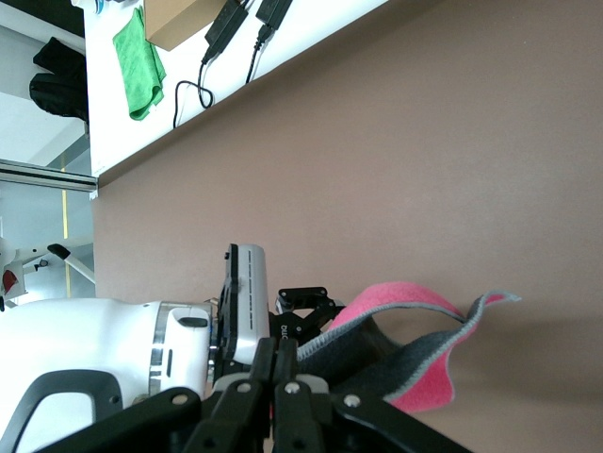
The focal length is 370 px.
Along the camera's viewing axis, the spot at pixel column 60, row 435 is 234 millimeters out.
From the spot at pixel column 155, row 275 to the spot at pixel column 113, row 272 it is 222 millimeters.
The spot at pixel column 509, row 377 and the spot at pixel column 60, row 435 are 479 millimeters apart.
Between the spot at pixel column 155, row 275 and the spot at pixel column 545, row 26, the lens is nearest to the spot at pixel column 545, row 26.
